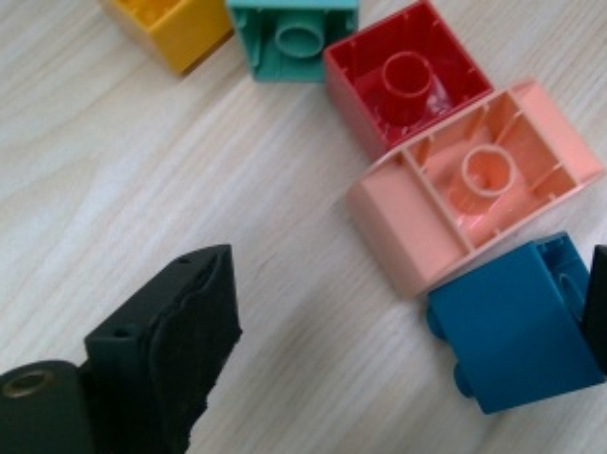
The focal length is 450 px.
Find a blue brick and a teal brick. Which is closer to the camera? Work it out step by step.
Blue brick: at (512, 324), depth: about 9.9 cm
Teal brick: at (295, 34), depth: about 12.0 cm
Compare the depths: 9.9 < 12.0
Closer to the camera: blue brick
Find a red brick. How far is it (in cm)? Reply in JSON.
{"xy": [409, 77], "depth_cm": 11.8}
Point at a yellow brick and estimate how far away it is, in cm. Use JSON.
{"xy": [175, 27], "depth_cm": 11.8}
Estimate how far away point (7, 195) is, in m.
0.127
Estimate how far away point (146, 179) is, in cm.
12.9
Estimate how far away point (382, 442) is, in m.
0.115
